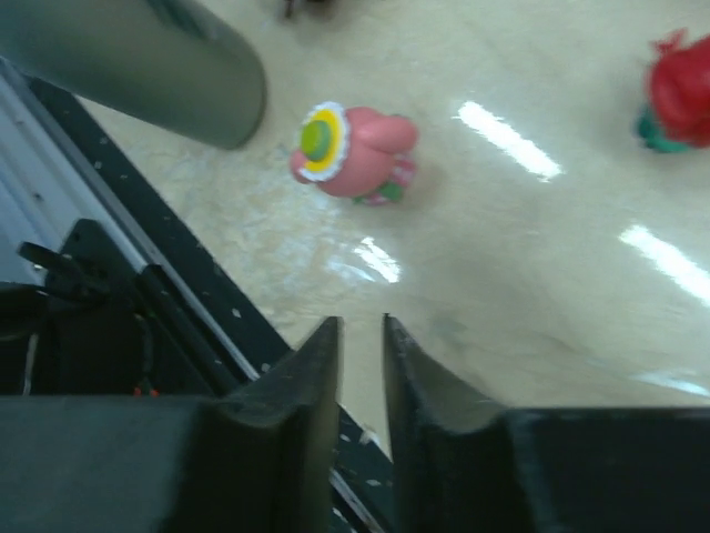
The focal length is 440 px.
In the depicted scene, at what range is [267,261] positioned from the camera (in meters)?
0.255

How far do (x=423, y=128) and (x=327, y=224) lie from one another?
0.232 feet

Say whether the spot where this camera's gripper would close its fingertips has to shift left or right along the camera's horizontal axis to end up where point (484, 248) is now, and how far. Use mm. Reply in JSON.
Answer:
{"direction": "right", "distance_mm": 58}

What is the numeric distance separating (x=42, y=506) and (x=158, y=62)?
20.6 centimetres

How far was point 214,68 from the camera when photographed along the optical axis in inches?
8.54

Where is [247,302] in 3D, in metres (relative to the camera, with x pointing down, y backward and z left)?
(0.018, -0.267, 0.071)

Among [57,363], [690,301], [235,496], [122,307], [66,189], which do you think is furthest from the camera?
[66,189]

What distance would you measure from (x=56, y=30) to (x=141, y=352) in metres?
0.176

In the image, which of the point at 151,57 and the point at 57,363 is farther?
the point at 57,363

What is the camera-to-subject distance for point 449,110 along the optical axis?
0.212m

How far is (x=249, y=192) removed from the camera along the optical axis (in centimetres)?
26.2

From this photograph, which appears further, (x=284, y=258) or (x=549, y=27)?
(x=284, y=258)

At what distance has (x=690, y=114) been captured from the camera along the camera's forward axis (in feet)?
0.440

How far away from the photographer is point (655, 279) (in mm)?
175

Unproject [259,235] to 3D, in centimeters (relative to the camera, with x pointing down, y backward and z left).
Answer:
(-2.2, -25.8, 6.2)

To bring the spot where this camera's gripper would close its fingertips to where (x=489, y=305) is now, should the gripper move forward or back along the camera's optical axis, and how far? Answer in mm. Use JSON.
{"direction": "forward", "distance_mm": 53}

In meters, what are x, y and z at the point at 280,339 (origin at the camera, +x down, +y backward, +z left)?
(0.038, -0.255, 0.049)

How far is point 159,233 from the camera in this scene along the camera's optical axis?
30.9cm

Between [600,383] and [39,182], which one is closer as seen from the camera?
[600,383]

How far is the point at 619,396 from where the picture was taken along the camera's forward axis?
0.179 m

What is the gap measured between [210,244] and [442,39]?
0.177 meters

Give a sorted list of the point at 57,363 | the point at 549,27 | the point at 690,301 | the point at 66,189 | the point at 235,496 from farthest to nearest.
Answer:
the point at 66,189 > the point at 57,363 > the point at 549,27 > the point at 690,301 > the point at 235,496

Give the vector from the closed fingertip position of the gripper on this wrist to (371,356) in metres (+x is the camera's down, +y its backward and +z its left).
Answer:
(0.025, -0.077, -0.005)

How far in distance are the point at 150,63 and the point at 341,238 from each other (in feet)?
0.388

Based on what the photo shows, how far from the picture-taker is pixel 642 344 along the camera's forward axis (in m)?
0.176

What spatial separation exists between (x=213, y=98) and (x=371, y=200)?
97mm

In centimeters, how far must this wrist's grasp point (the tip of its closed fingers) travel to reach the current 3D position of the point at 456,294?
7.5
